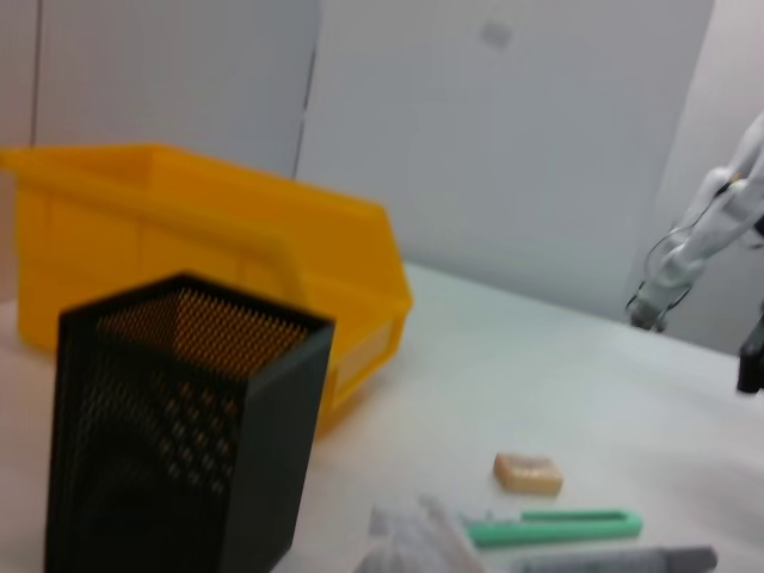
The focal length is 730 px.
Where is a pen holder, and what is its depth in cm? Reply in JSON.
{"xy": [180, 442], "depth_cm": 23.9}
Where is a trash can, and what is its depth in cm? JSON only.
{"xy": [214, 251], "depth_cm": 38.0}
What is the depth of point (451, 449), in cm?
43.5
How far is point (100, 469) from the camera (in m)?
0.254
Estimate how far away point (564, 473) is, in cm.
43.3
